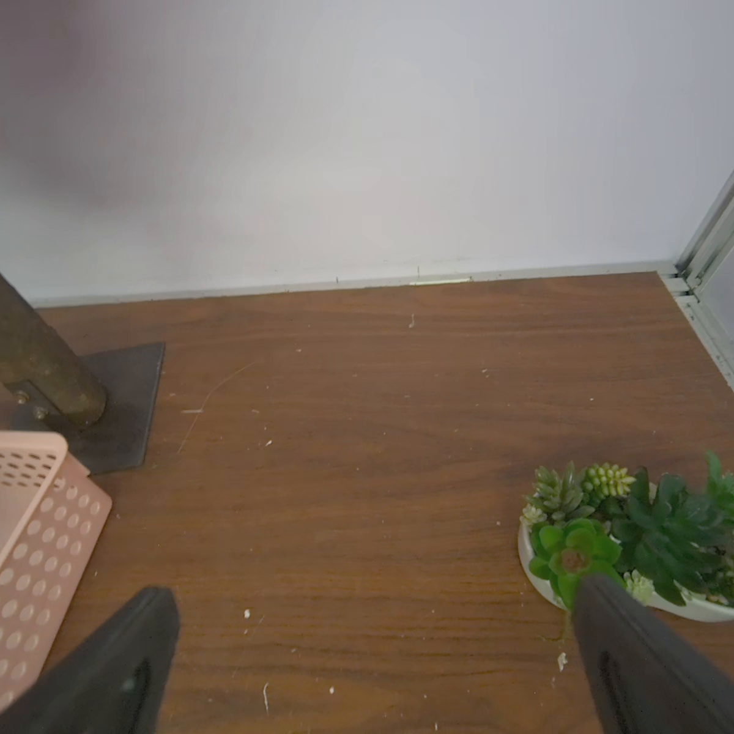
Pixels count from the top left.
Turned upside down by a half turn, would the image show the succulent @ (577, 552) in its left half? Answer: yes
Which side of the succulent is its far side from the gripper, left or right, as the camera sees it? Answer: right
